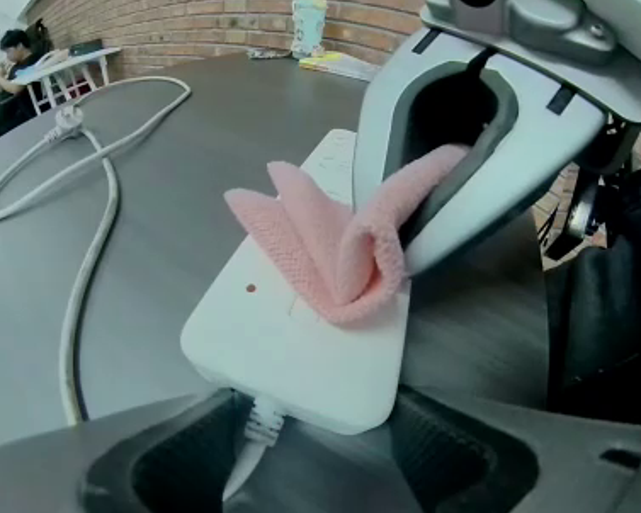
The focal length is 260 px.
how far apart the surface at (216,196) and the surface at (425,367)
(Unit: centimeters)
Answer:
18.3 centimeters
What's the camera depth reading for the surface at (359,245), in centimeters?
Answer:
9.8 centimeters
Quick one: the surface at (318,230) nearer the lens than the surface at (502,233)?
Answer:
yes
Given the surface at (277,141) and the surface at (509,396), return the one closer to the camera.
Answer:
the surface at (509,396)
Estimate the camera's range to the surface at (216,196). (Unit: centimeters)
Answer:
18.9 centimeters
